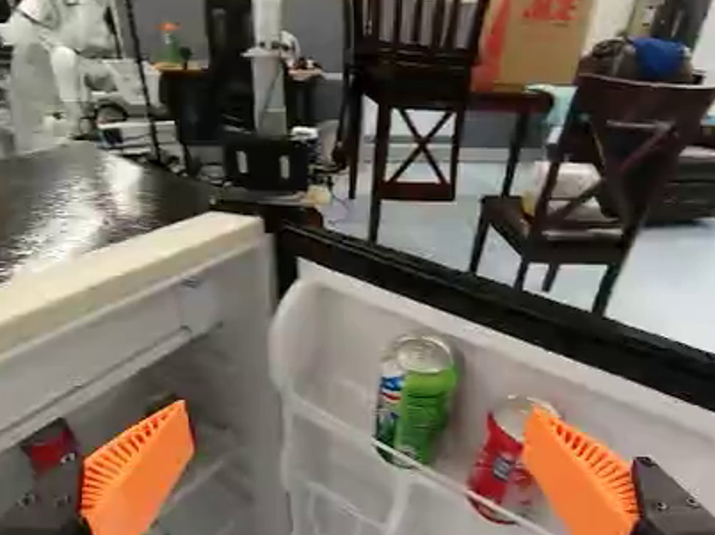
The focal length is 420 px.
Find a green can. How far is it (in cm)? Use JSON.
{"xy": [418, 365], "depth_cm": 33.9}
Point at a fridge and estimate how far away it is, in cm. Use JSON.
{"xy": [251, 322], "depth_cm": 51.3}
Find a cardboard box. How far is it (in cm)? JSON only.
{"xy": [536, 20], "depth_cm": 211.7}
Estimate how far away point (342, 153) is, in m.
2.581
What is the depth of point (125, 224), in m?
0.388
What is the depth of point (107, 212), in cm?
40.9
